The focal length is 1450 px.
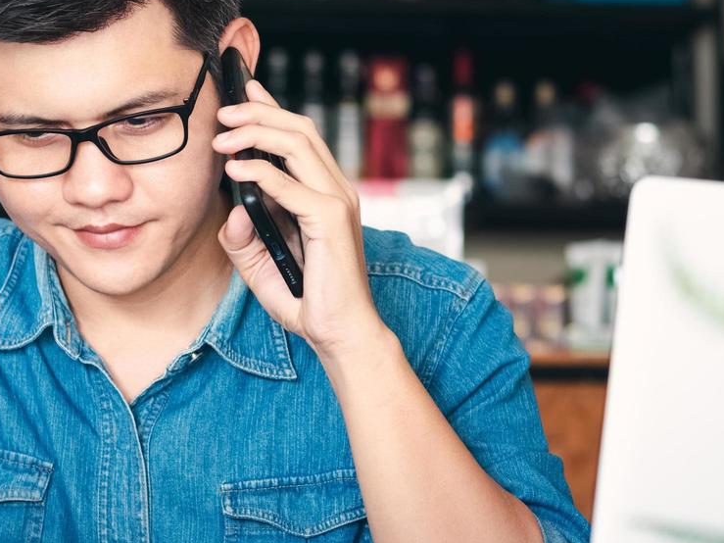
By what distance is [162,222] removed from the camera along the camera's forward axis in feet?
3.47

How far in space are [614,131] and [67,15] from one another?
256cm

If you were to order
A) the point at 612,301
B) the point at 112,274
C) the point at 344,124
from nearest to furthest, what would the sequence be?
the point at 112,274
the point at 612,301
the point at 344,124

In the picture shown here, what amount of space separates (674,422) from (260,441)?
0.60m

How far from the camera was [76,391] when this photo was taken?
1.14 metres

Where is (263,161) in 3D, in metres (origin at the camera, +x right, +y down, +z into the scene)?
(-0.07, -0.08, 1.00)

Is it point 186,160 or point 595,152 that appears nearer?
point 186,160

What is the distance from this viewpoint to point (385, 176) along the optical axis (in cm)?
335

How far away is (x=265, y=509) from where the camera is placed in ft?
3.61

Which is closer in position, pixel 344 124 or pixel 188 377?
pixel 188 377

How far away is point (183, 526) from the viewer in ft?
3.60

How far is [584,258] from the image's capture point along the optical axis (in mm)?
2820

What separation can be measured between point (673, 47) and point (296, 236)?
2.85 metres

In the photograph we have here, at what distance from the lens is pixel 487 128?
141 inches

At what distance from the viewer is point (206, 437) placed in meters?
1.12

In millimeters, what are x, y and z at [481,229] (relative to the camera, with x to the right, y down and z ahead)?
(294, -103, 3582)

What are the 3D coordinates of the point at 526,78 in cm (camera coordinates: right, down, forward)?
(42, -49, 372)

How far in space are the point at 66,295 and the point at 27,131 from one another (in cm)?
19

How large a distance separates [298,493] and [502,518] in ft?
0.71

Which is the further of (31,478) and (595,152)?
(595,152)

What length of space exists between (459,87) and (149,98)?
240cm

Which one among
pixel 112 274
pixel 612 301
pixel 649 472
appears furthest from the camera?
pixel 612 301

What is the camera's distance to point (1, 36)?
1022 millimetres
